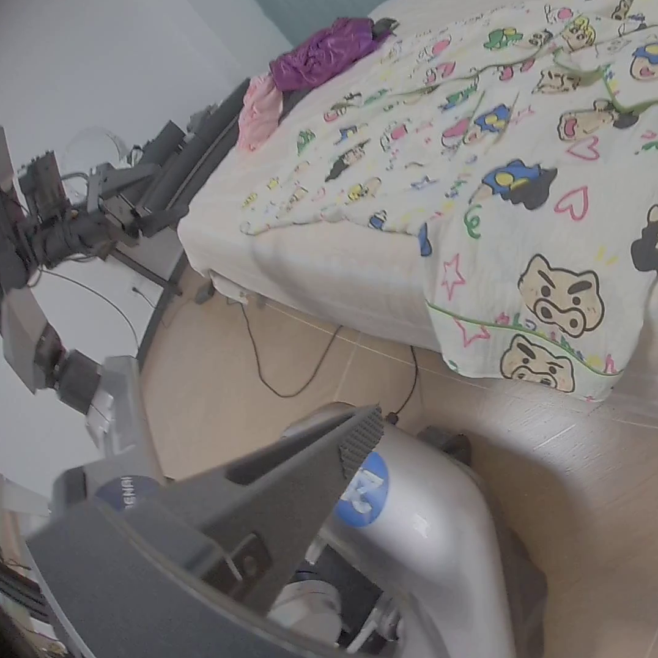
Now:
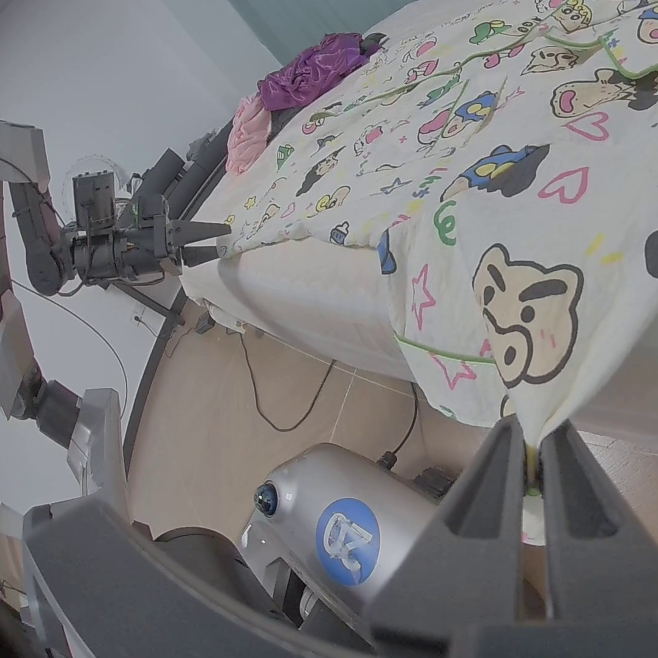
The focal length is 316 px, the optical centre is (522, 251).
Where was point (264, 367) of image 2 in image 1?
[267, 337]
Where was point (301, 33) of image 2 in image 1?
[307, 7]
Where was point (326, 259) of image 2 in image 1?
[361, 240]
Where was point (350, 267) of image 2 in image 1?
[386, 248]
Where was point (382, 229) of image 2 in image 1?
[420, 221]
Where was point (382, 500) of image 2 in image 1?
[393, 452]
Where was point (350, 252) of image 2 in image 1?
[386, 235]
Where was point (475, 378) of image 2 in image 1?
[489, 338]
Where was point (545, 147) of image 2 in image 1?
[554, 170]
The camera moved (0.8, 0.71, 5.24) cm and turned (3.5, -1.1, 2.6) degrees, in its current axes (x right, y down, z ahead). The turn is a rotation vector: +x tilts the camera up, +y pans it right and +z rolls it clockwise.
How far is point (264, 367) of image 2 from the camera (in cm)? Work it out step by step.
In image 1: (267, 337)
Lens distortion: too large to triangulate
Depth ≈ 82.4 cm
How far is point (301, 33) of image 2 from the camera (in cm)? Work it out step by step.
In image 1: (307, 7)
Lens distortion: too large to triangulate
Depth ≈ 165.6 cm
